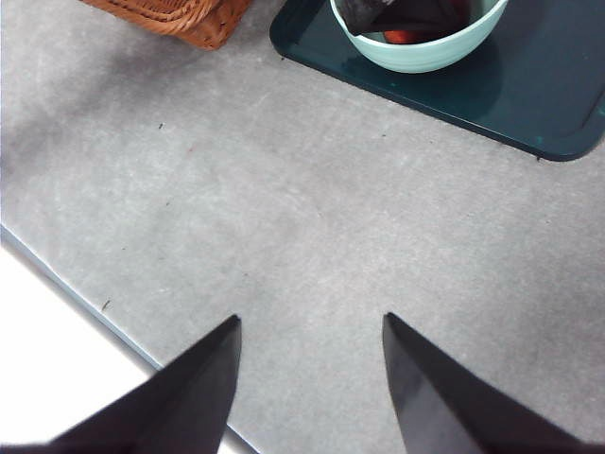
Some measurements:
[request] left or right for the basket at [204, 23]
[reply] left
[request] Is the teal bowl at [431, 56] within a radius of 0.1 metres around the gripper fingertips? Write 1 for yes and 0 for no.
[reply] 0
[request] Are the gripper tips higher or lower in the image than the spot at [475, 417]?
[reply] higher
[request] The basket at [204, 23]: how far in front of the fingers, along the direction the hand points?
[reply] approx. 28.4 centimetres
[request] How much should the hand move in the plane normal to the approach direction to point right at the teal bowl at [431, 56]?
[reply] right 7.6 centimetres; up 7.4 centimetres
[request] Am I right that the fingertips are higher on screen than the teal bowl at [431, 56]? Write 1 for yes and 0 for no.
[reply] 0
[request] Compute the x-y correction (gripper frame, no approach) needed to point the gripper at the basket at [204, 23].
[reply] left 8.7 centimetres; up 10.0 centimetres
